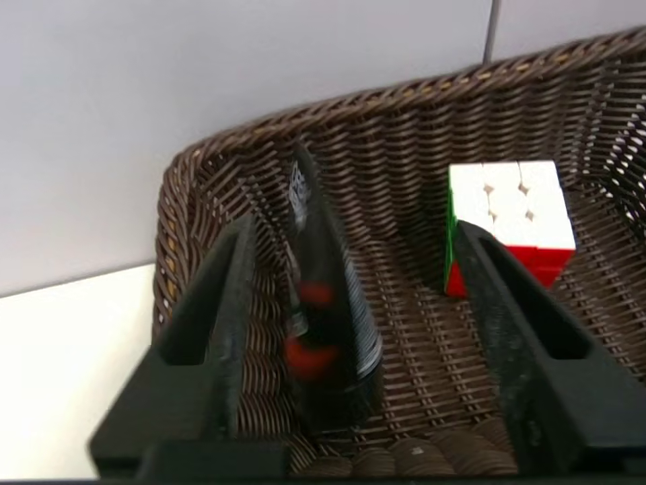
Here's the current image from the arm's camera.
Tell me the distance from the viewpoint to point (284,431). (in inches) 8.6
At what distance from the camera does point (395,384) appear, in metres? 0.240
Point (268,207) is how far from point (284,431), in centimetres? 12.5
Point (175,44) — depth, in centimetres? 19.9
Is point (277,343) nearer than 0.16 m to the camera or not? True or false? False
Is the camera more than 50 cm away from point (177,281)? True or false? False
